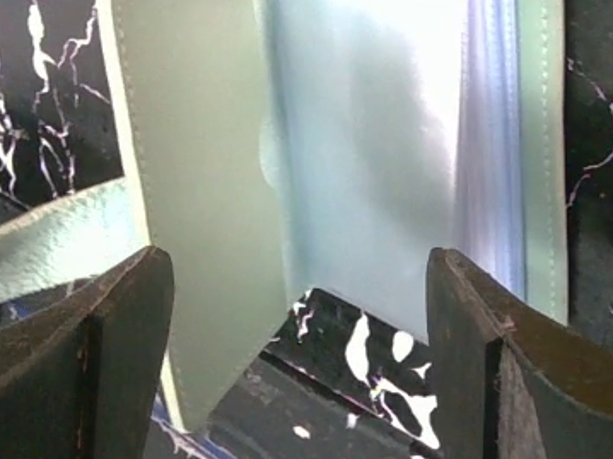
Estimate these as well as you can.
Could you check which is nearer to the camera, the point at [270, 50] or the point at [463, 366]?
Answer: the point at [463, 366]
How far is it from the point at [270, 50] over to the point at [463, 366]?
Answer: ~11.5 cm
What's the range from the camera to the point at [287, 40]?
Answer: ~20.2 cm
